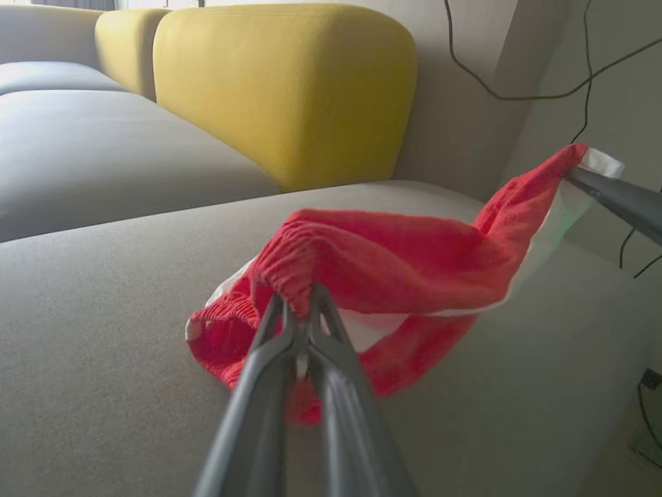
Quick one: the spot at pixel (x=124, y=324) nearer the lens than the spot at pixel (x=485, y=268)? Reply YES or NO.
NO
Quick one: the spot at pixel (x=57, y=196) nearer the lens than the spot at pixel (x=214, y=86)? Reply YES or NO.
YES
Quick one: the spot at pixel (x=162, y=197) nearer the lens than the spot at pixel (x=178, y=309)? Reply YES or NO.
NO
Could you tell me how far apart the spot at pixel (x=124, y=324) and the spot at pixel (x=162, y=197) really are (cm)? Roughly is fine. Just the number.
39
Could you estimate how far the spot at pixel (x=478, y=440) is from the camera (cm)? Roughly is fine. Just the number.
26
